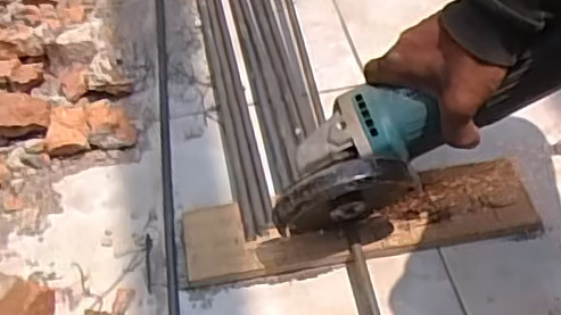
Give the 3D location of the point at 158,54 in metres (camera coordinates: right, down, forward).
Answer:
(-0.128, -0.109, 0.730)

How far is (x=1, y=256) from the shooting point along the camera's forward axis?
0.574 metres

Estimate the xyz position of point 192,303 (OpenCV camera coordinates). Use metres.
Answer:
(-0.068, 0.113, 0.537)

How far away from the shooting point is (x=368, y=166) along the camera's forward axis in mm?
478

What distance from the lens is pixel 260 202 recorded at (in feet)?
1.902

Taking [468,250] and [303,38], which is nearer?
[468,250]

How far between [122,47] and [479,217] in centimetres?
41.6

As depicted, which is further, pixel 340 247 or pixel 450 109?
pixel 340 247

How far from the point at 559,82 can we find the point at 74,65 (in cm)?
45.0

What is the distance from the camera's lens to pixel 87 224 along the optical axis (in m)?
0.593

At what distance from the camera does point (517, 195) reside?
22.33 inches

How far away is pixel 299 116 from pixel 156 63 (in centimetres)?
17.5

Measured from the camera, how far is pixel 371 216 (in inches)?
22.18

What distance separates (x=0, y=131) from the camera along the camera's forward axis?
2.089 ft

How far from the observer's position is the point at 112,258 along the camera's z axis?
56.7cm

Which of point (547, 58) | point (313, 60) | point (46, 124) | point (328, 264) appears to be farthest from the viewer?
point (313, 60)

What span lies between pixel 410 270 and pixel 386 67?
16.5 centimetres

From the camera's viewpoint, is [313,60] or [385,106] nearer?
[385,106]

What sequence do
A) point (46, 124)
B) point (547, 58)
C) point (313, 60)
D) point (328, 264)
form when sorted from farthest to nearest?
point (313, 60), point (46, 124), point (328, 264), point (547, 58)

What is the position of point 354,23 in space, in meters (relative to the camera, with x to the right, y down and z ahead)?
(0.082, -0.148, 0.759)

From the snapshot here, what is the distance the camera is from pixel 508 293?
53.0 cm

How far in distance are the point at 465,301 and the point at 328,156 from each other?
156 millimetres

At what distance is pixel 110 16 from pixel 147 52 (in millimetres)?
74
